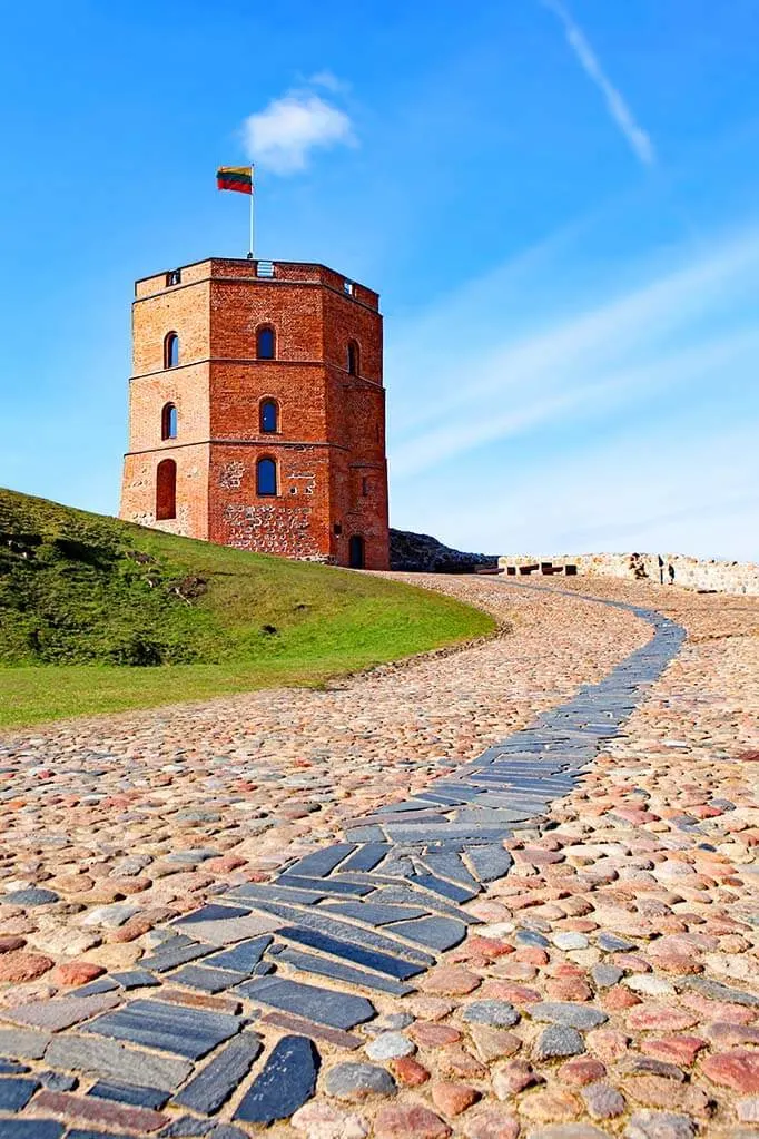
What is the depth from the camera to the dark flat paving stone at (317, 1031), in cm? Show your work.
Edge pixels: (261, 1016), (361, 1044)
Actual size parallel to the image plane ≈ 28.3 cm
Apparent size = √((361 - 261)² + (1044 - 1016)²) = 104 px
Focal length ≈ 900 px
Depth = focal length · actual size / apparent size = 900 · 28.3 / 104 = 244.9 cm
